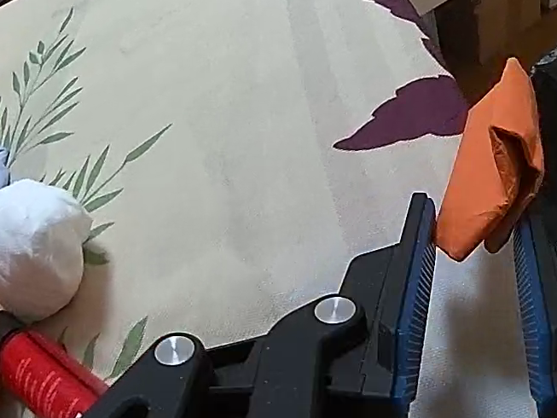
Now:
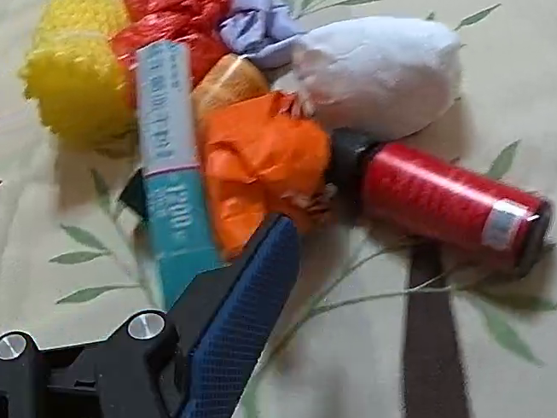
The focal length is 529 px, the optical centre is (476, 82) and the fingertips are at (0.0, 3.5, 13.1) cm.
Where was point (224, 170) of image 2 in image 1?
out of view
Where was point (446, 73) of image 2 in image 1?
[44, 259]
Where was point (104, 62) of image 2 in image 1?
out of view
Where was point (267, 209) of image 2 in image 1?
out of view
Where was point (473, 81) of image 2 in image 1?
[123, 237]
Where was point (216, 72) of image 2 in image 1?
out of view
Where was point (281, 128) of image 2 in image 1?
out of view
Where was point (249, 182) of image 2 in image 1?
out of view
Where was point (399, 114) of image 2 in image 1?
[26, 300]
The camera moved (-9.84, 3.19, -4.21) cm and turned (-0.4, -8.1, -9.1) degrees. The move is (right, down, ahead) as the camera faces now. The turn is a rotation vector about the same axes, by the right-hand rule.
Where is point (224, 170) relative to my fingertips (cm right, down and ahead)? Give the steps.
Match in image 1: out of view, so can't triangulate
Depth by eye ≈ 12.2 cm
Right of the camera ≈ -6.4 cm
Down from the camera ≈ 2.2 cm
Offset = (right, down, depth) - fingertips = (-6.4, 2.2, 12.2) - (0.0, 3.5, 13.1) = (-6.4, -1.3, -0.9) cm
Between the fingers? no
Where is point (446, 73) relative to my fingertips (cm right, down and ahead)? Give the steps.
Match in image 1: (44, 259)
Lens distortion: too large to triangulate
Depth by eye ≈ 16.0 cm
Right of the camera = (x - centre x) * depth / focal length = (446 - 476) * 16.0 / 529 = -0.9 cm
Down from the camera = (y - centre y) * depth / focal length = (73 - 82) * 16.0 / 529 = -0.3 cm
Offset = (right, down, depth) - fingertips = (-0.9, -0.3, 16.0) - (0.0, 3.5, 13.1) = (-0.9, -3.8, 2.9) cm
Between the fingers? no
